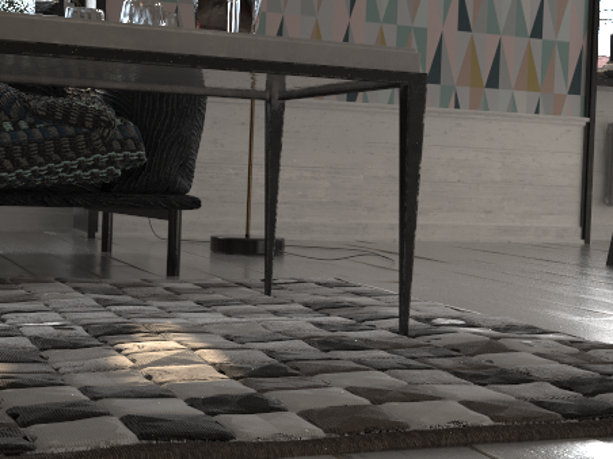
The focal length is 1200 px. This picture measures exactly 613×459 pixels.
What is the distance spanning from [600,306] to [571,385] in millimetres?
1262

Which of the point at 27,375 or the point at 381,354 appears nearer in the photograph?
the point at 27,375

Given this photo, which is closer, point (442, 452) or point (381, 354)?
point (442, 452)

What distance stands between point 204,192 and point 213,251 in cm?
85

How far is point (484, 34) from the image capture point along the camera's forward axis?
5.38m

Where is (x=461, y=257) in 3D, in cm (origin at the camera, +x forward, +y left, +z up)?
(430, -56, -10)

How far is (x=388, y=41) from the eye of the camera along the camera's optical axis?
17.1 feet

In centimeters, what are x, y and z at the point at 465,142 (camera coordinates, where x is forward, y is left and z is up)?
(537, -72, 39)

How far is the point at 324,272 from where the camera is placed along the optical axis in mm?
3483

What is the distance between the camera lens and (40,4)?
3.68 m

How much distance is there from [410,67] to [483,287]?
1.31m

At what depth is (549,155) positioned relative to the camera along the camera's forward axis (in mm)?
5534

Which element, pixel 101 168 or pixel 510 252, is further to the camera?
pixel 510 252

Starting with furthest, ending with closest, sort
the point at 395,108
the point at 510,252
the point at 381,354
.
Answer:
1. the point at 395,108
2. the point at 510,252
3. the point at 381,354

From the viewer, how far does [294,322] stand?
6.99ft

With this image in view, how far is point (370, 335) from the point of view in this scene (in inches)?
79.8

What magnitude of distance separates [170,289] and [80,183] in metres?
0.51

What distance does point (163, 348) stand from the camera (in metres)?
1.77

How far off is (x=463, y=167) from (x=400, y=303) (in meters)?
3.41

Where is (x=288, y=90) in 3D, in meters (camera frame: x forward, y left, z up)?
(2.44, 0.04, 0.28)

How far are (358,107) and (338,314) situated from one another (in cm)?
292

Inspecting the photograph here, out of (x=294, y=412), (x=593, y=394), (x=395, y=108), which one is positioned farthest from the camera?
(x=395, y=108)

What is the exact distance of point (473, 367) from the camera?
170cm
